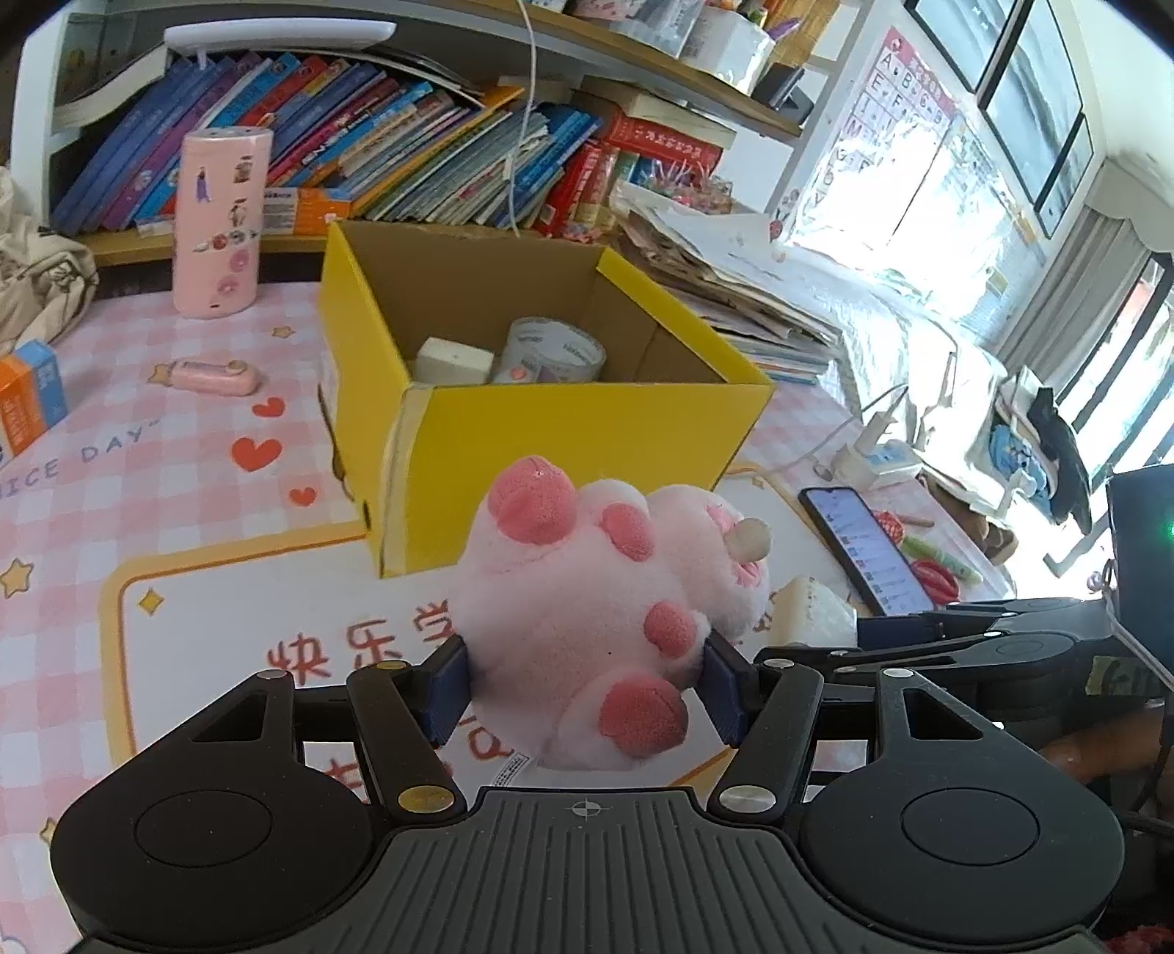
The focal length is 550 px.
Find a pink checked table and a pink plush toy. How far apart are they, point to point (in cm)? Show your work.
Pink checked table: at (147, 410), depth ≈ 28.4 cm
Pink plush toy: at (602, 609), depth ≈ 12.1 cm
Difference in the image plane ≈ 32.1 cm
Depth difference = 28.4 - 12.1 = 16.3 cm
Straight-line distance = sqrt(difference in the image plane^2 + depth difference^2) = sqrt(32.1^2 + 16.3^2) = 36.0 cm
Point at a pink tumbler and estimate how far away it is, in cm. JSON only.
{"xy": [219, 219], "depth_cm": 32.2}
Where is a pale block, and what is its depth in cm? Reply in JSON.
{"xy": [456, 360], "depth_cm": 36.9}
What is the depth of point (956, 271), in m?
1.741
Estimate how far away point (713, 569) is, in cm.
14.0
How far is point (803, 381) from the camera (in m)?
0.725
